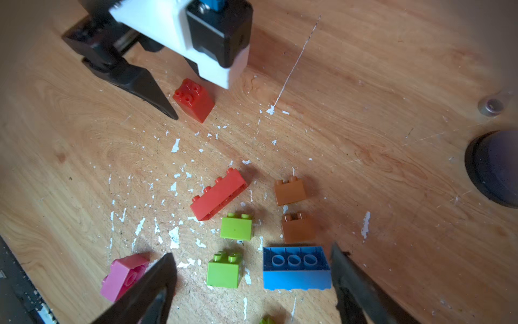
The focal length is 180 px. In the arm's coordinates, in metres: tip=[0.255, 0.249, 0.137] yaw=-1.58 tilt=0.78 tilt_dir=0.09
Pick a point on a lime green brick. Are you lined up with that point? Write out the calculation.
Lime green brick: pixel (236, 225)
Where the gripper would land, going straight down: (265, 239)
Error right in the image ~ -0.028 m
Error up in the image ~ 0.015 m
Image right, in the arm's axes = (cos(yaw), sin(yaw)) = (cos(-1.58), sin(-1.58)) = (-0.009, -1.000)
Image up, in the arm's axes = (-sin(yaw), cos(yaw)) = (1.000, -0.009)
Move = error right * image right + error up * image up = -0.028 * (-0.009, -1.000) + 0.015 * (1.000, -0.009) = (0.015, 0.028) m
Goal = tip + move = (0.255, 0.249) + (0.015, 0.028) = (0.270, 0.277) m
Length of the move = sqrt(0.015**2 + 0.028**2) = 0.032 m
Lined up (within 0.02 m)? 0.032 >= 0.02, so no
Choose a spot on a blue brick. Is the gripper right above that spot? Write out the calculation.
Blue brick: pixel (295, 268)
Where the gripper would land, going straight down: (265, 239)
Error right in the image ~ 0.031 m
Error up in the image ~ -0.022 m
Image right, in the arm's axes = (cos(yaw), sin(yaw)) = (cos(-1.58), sin(-1.58)) = (-0.009, -1.000)
Image up, in the arm's axes = (-sin(yaw), cos(yaw)) = (1.000, -0.009)
Move = error right * image right + error up * image up = 0.031 * (-0.009, -1.000) + (-0.022) * (1.000, -0.009) = (-0.022, -0.031) m
Goal = tip + move = (0.255, 0.249) + (-0.022, -0.031) = (0.233, 0.218) m
Length of the move = sqrt((-0.022)**2 + (-0.031)**2) = 0.038 m
Lined up (within 0.02 m)? 0.038 >= 0.02, so no
